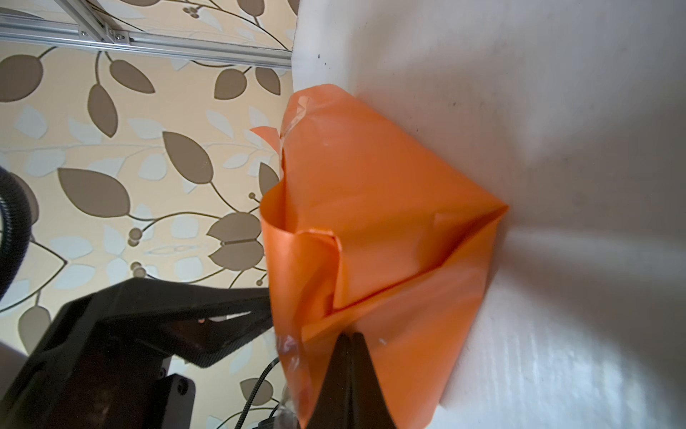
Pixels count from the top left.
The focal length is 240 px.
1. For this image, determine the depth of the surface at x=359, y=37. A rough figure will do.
21 cm
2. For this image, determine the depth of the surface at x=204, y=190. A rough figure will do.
64 cm
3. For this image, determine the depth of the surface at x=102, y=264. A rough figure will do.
57 cm
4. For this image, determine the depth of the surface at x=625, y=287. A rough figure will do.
7 cm
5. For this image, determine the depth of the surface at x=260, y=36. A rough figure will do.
61 cm
